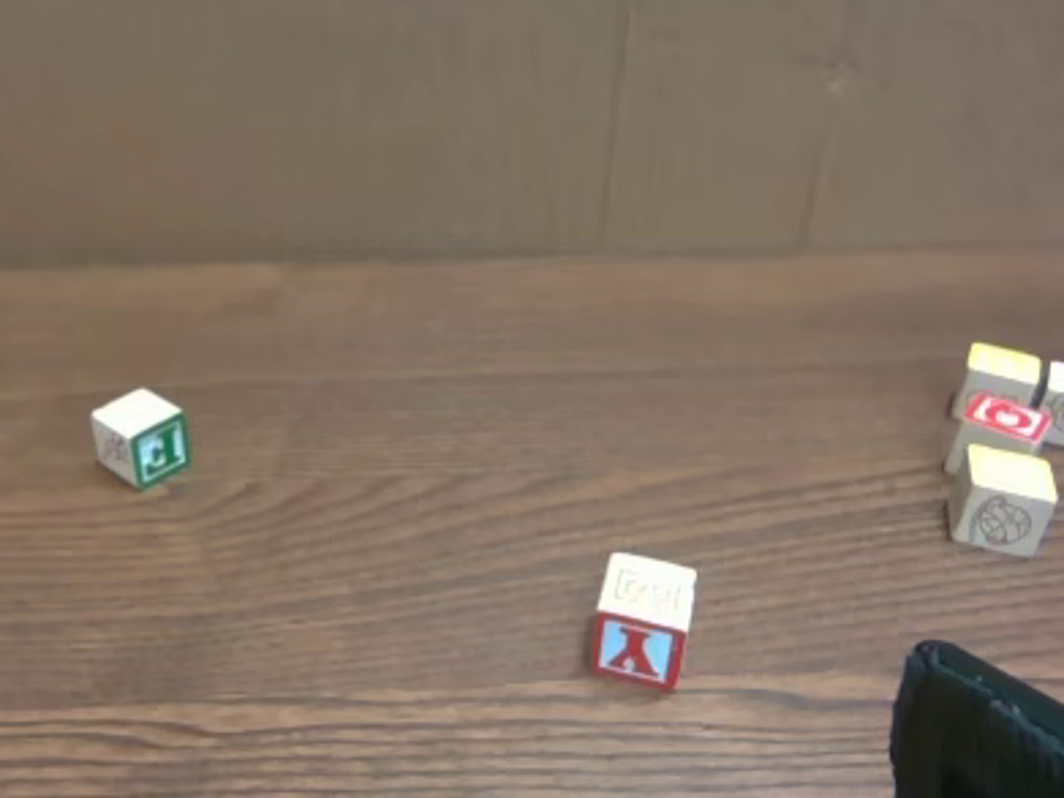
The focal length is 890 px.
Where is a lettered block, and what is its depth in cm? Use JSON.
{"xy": [1002, 494], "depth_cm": 34.6}
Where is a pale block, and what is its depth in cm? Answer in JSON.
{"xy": [1002, 371], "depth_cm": 42.3}
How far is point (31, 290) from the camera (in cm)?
58.3
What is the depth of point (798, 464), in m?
0.411
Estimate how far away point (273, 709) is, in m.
0.294
